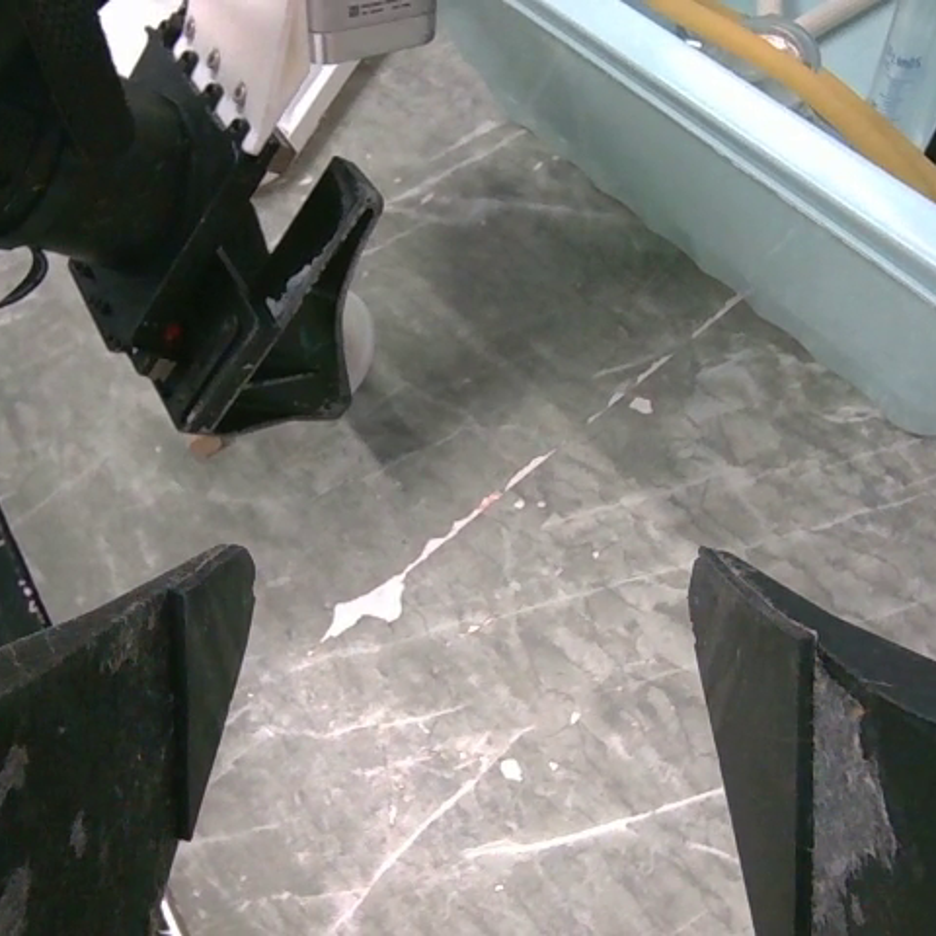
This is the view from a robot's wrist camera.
To place a caption next to the long tan rubber hose located at (847, 112) outside the gap between the long tan rubber hose located at (847, 112) and the gripper, should it sit to the left or right of the long tan rubber hose located at (847, 112)? -> right
If the tub located at (909, 273) slid sideways at a constant speed, which way, right or left, would get it out of the photo sooner? -> right
